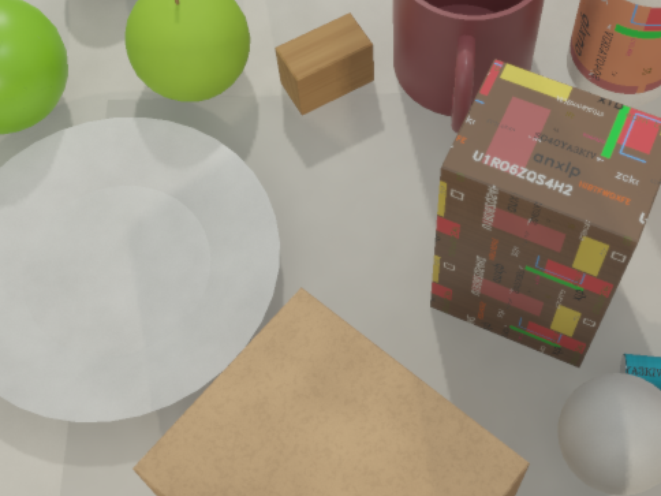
Input: Of the two, pixel (58, 245) and the box at pixel (331, 459), which is closest to the camera?
Output: the box at pixel (331, 459)
Input: How far away does pixel (608, 381) sit from the point where this was shot?
Output: 49.8 centimetres
Input: Find the distance between pixel (458, 428) and the camera.
Output: 44.7 centimetres
Input: How far does the camera sit from pixel (226, 153)?
Output: 60.8 centimetres
